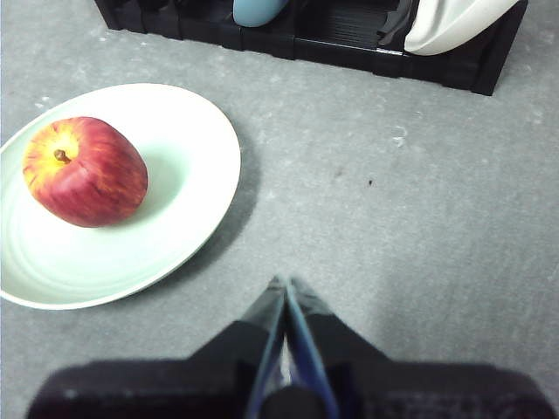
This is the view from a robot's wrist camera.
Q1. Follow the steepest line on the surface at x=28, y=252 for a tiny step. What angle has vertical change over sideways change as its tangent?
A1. ~18 deg

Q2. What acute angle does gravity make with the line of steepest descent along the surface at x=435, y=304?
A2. ~90 deg

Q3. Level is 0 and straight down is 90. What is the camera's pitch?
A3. ~57 deg

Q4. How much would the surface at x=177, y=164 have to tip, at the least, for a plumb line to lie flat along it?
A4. ~82 deg

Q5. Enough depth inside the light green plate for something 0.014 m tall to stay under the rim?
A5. yes

